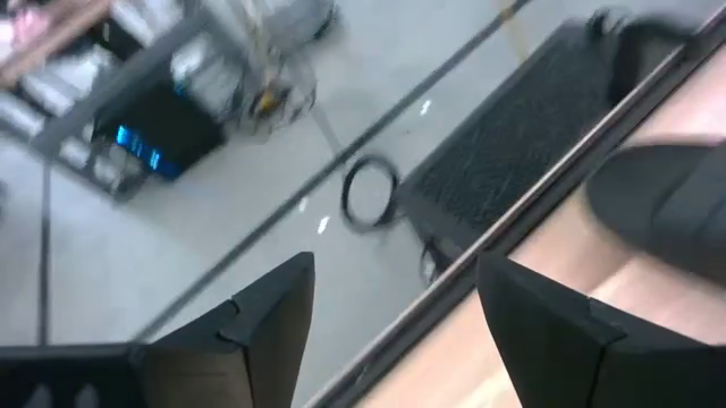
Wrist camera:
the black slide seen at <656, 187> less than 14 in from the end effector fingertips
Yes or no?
yes
